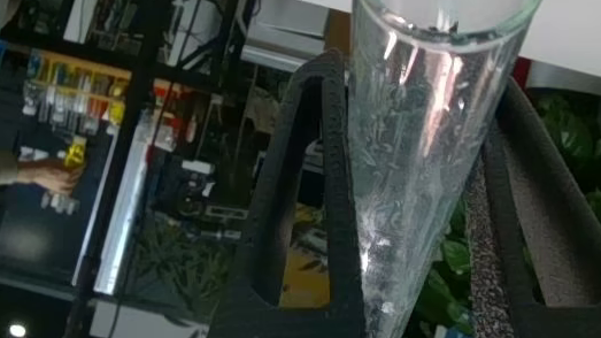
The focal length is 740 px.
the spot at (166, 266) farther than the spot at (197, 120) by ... 151 cm.
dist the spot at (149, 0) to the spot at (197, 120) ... 85 cm.
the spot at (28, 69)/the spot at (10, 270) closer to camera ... The spot at (28, 69).
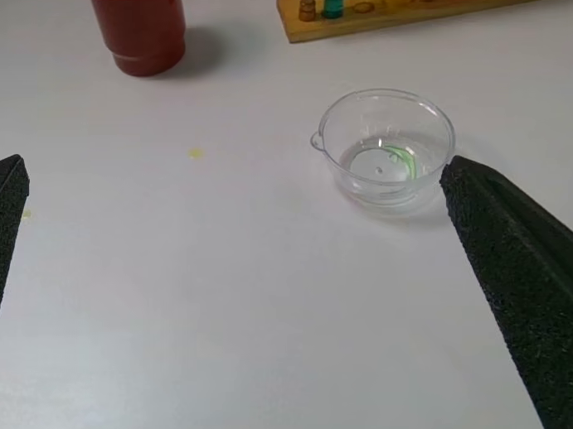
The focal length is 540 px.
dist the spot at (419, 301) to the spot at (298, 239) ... 9 cm.
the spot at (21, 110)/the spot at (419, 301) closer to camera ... The spot at (419, 301).
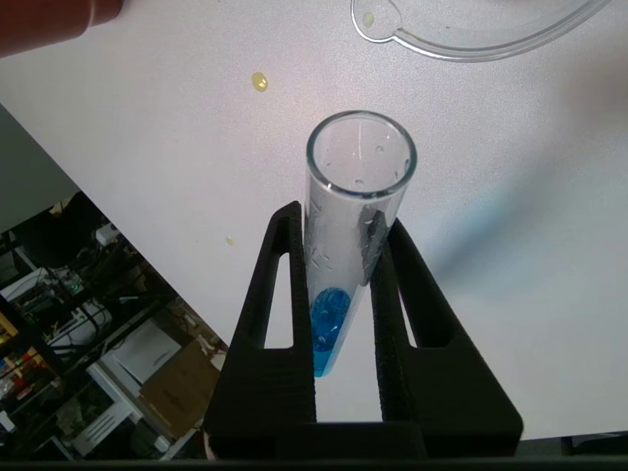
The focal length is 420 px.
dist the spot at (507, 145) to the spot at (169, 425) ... 241 cm.
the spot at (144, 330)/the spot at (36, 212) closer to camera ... The spot at (36, 212).
